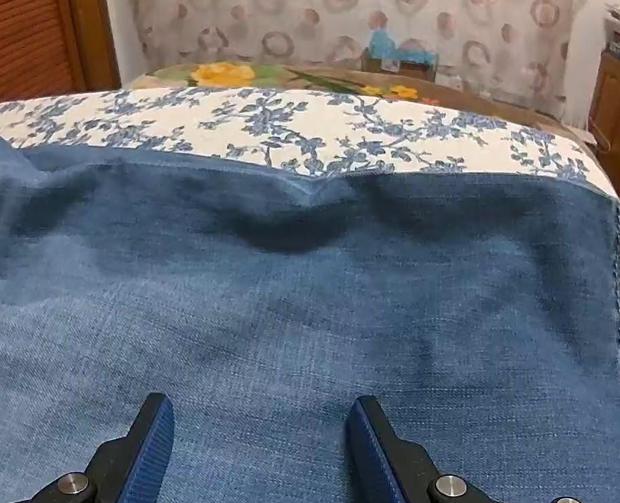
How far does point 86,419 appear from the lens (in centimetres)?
10.5

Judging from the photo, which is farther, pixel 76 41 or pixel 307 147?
pixel 76 41

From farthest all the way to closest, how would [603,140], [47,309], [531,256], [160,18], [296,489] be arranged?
[160,18] → [603,140] → [531,256] → [47,309] → [296,489]

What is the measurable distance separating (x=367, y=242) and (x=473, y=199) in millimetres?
46

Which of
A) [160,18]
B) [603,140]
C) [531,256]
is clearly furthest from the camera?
[160,18]

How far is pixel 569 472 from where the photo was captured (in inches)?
3.70

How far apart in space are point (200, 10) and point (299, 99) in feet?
6.36

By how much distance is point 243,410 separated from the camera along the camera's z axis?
0.383ft

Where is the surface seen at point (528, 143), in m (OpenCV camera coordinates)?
(0.177, -0.090, 0.300)

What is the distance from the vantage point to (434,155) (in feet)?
0.89

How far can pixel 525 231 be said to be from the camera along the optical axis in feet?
0.50

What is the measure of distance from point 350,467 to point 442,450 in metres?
0.03

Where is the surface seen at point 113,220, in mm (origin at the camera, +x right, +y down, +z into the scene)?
(-84, -15, 167)

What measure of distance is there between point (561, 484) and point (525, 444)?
0.058 feet

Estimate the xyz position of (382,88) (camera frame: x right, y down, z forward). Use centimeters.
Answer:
(23.2, -50.4, 122.0)

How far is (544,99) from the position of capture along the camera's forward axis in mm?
1731

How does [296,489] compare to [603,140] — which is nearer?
[296,489]

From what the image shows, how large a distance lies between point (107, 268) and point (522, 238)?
6.55 inches

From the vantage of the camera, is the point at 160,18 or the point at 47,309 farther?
the point at 160,18

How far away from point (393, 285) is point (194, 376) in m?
0.08

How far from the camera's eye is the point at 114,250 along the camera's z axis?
161 mm

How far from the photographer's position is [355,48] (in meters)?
1.86

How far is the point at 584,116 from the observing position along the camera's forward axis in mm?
1741
